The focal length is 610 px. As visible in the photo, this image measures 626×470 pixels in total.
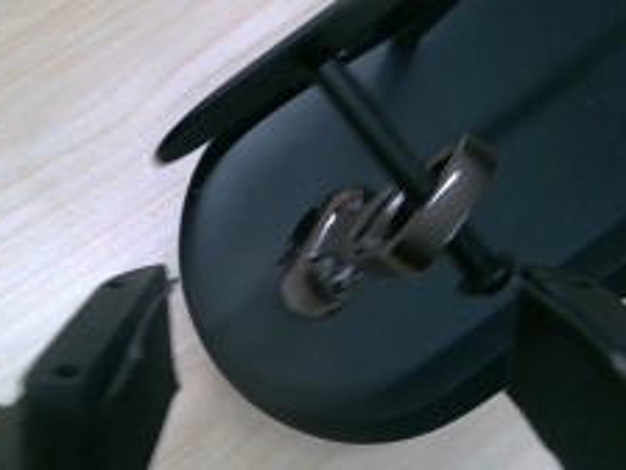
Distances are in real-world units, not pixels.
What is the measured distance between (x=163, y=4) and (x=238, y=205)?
0.295 ft

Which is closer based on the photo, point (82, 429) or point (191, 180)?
point (82, 429)

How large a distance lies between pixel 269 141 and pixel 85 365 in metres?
0.199

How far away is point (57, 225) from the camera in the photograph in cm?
24.6

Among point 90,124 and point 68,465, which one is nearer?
point 68,465

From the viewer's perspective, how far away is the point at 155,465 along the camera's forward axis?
0.811 ft

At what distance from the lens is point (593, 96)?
0.936 feet

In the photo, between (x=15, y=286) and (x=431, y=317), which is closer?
(x=15, y=286)

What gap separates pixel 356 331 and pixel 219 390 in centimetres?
6.4

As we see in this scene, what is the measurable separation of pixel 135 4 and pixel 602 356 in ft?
0.779

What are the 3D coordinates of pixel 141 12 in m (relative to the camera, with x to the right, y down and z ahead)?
(-0.072, -0.093, 0.255)

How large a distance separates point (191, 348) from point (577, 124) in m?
0.199

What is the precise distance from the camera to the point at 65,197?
0.247 meters

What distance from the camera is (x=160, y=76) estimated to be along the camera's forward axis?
0.838 feet

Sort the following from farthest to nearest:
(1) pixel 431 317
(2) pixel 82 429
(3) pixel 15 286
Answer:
(1) pixel 431 317 → (3) pixel 15 286 → (2) pixel 82 429

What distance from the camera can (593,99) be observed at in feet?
0.936

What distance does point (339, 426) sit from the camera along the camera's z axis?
258 millimetres

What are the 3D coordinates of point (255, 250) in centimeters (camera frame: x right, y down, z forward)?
(-2.5, 0.7, 25.8)

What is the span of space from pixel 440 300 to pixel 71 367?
0.219m

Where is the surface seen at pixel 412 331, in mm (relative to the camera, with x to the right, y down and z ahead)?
(43, 43, 268)

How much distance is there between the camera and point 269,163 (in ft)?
0.855

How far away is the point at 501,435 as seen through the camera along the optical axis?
0.272m

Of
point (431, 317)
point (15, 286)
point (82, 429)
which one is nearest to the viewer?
point (82, 429)
